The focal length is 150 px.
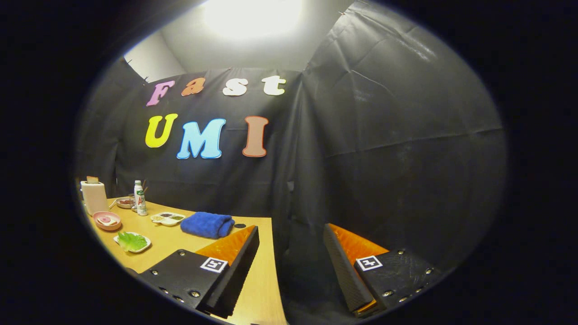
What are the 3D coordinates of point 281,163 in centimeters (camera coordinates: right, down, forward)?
(-5.6, -2.8, 68.9)

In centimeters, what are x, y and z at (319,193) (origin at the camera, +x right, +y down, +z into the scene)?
(10.9, 11.8, 58.5)

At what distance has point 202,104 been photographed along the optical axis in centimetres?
63.7

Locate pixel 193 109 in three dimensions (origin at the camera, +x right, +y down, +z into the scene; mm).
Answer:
(-562, -377, 626)

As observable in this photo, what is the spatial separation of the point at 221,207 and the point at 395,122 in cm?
81.8

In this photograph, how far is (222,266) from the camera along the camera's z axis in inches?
2.44

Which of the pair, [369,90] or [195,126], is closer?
[369,90]

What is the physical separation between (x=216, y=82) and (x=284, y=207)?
0.90 m

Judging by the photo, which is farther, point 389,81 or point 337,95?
point 337,95

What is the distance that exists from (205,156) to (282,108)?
1.540ft

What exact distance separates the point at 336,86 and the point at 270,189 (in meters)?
0.63

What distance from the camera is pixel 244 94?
26.59 inches

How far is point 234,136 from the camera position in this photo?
65.8cm

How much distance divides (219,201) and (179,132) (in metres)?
0.48

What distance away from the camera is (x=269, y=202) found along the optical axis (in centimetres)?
67.2

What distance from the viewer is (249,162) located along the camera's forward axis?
668 mm

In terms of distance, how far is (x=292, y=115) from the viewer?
67.9 centimetres

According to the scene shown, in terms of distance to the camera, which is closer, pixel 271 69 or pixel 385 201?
pixel 385 201

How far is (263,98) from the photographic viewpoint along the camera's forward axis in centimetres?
68.0

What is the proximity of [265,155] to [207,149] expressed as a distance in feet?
0.96

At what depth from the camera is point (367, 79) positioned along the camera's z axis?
44.8 cm
